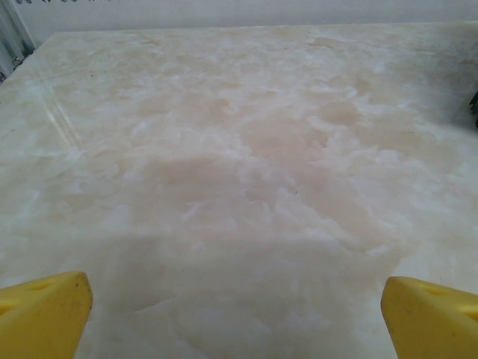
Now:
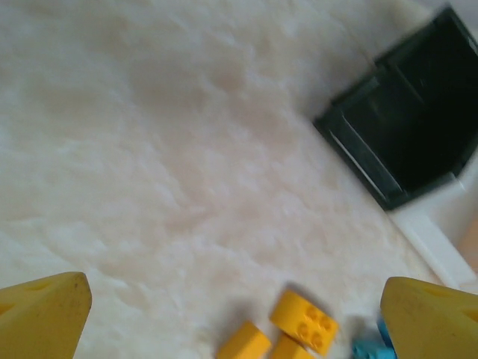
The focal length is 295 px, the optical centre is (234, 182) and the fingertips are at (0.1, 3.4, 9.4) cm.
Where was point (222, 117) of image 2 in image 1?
[353, 145]
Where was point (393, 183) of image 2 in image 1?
out of view
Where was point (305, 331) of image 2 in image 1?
out of view
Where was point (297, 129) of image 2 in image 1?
[450, 137]
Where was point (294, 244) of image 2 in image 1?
out of view
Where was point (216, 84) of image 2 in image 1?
[334, 123]
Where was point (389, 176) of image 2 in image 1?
out of view
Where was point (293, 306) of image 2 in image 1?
out of view
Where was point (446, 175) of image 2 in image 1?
out of view
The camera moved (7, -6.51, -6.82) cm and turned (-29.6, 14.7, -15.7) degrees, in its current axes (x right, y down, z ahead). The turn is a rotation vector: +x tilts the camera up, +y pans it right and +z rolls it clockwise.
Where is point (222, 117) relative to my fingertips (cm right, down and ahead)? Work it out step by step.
Same point in image 1: (353, 145)
Lens distortion: small
Without the rotation = (353, 145) rotated by (29.6, -14.7, 15.7) degrees = (314, 5)
Parallax in y = 5 − 117 = -112 px
Pixels from centre = 5 − 182 = -177 px
Depth = (focal length × move down − pixels from centre × move ahead) / parallax = (295 × (-6.51) − (-177) × (-6.82)) / (-112) = (-1920.45 − 1207.14) / (-112) = -3127.59 / (-112) = 27.9 cm
Right of the camera = (x − centre x) × depth / focal length = (222 − 234) × 27.9 / 295 = -1.1 cm
Down from the camera = (y − centre y) × depth / focal length = (117 − 182) × 27.9 / 295 = -6.1 cm
Offset = (right, down, depth) − fingertips = (-1.1, -6.1, 27.9) − (0.1, 3.4, 9.4) = (-1.2, -9.5, 18.5) cm
Would closing now pinch that exact spot? no
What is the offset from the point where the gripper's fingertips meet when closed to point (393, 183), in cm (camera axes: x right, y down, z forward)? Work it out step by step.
Same point in image 1: out of view, so can't triangulate
Depth ≈ 28.6 cm
Right of the camera ≈ 15.6 cm
Down from the camera ≈ 0.2 cm
Offset = (right, down, depth) − fingertips = (15.6, 0.2, 28.6) − (0.1, 3.4, 9.4) = (15.5, -3.2, 19.2) cm
Would closing now pinch that exact spot? no
